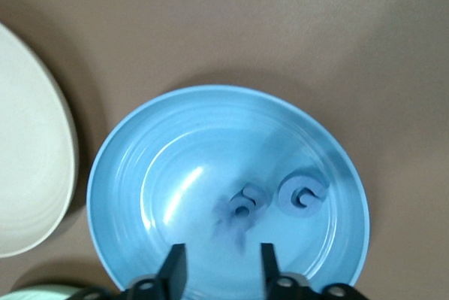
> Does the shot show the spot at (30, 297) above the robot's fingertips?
No.
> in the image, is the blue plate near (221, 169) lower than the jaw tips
No.
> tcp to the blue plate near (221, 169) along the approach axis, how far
Around 5.7 cm forward.
